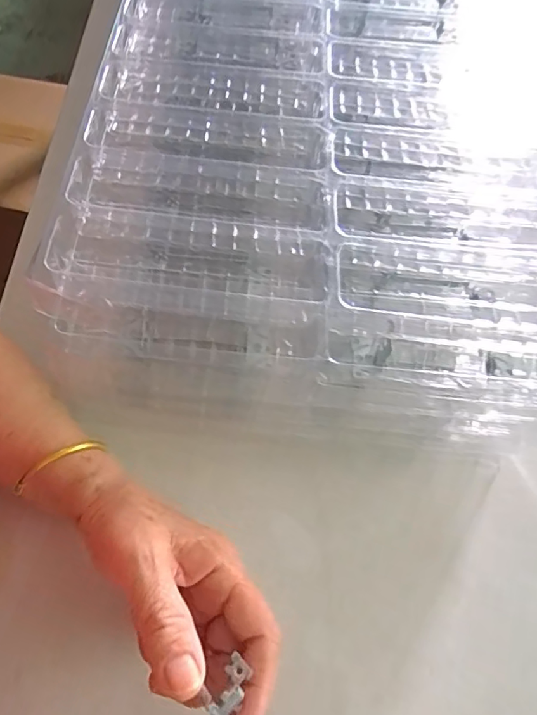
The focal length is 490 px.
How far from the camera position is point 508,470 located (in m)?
0.412

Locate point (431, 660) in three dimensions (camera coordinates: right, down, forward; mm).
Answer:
(99, 196, 345)

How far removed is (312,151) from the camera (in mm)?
386

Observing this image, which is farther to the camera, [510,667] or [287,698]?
[510,667]

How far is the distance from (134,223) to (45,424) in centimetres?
14.8

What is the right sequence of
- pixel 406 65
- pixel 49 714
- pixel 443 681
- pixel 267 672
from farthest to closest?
pixel 406 65 > pixel 443 681 > pixel 49 714 > pixel 267 672

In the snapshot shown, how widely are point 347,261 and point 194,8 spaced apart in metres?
0.284

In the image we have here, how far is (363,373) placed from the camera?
0.337 metres

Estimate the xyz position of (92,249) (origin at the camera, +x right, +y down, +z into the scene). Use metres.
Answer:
(-0.118, -0.072, 0.305)

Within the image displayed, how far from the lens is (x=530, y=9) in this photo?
3.244ft

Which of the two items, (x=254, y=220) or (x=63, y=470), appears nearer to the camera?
(x=63, y=470)

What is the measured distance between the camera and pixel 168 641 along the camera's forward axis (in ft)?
0.730

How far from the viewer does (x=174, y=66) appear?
16.01 inches

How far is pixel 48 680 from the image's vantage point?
0.974 ft

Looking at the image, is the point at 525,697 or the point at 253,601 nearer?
the point at 253,601

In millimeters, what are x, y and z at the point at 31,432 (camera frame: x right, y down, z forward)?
(-161, 50, 304)

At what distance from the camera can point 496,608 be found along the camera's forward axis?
370mm

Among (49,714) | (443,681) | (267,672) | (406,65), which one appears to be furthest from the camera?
(406,65)

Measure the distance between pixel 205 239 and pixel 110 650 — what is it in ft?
0.918

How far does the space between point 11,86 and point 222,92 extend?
77.9 centimetres

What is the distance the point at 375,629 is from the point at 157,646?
0.587 ft

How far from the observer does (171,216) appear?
328 millimetres

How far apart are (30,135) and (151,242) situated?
0.731 meters
